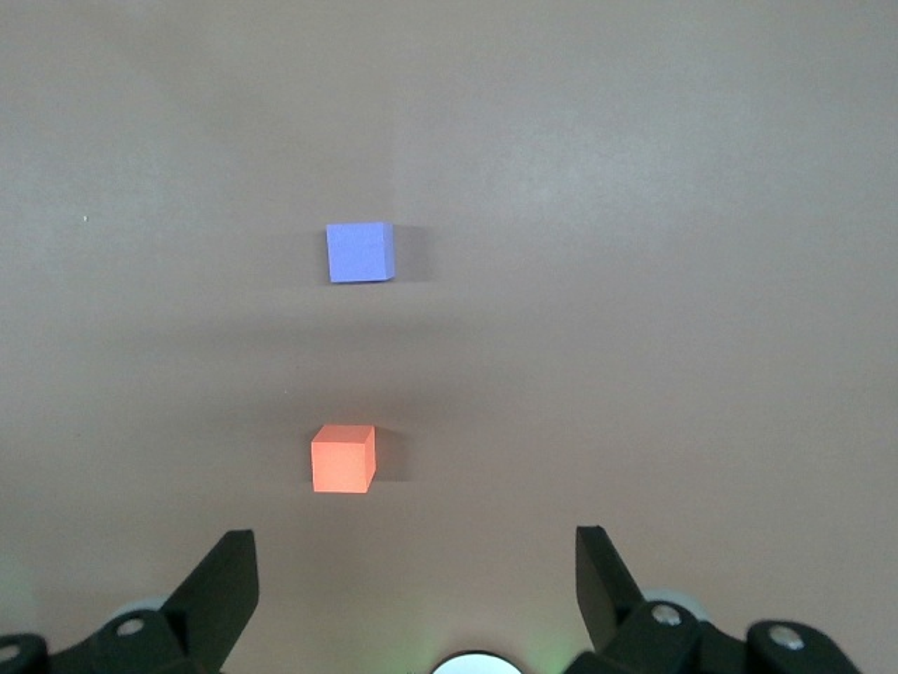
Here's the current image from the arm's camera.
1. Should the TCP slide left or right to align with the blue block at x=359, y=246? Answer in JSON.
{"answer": "left"}
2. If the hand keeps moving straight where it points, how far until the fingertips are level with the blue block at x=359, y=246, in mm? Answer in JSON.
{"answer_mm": 419}
